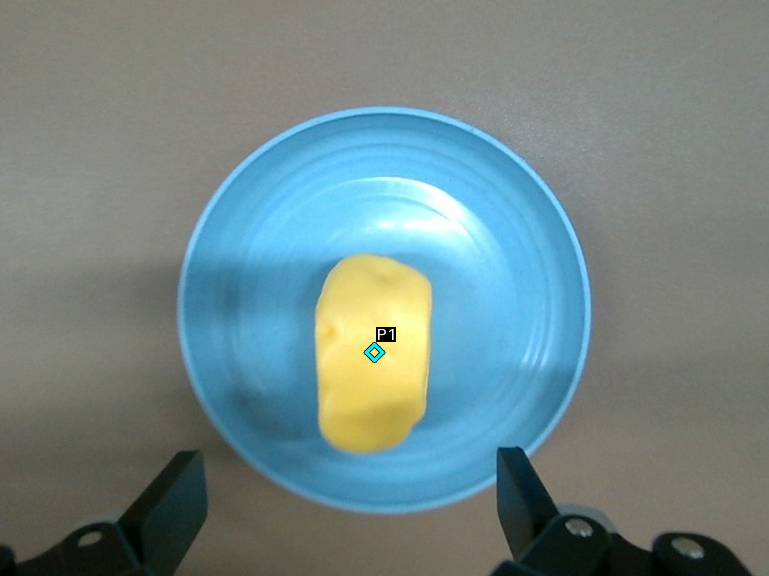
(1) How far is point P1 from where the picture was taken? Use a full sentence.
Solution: Measured from the camera, point P1 is 216 millimetres away.
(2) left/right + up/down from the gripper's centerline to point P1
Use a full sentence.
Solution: Depth aside, aligning with point P1 needs a move of 7 millimetres to the right and 22 millimetres up.
